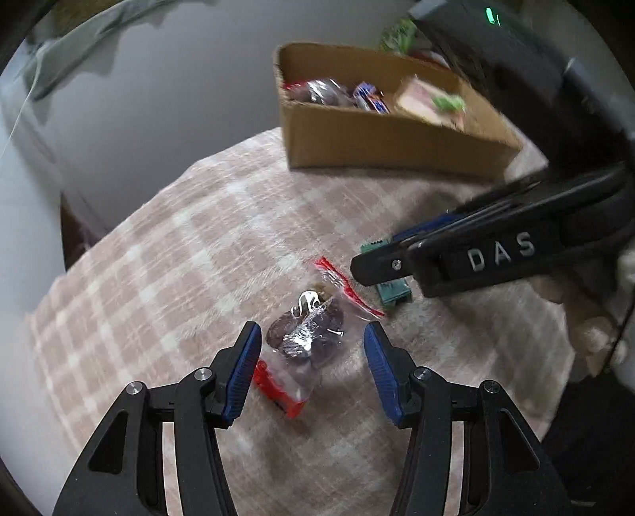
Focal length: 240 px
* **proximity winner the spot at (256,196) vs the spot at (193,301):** The spot at (193,301)
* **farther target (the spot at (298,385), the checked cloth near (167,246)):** The checked cloth near (167,246)
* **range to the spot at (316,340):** 0.139 meters
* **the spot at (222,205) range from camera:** 0.174 meters
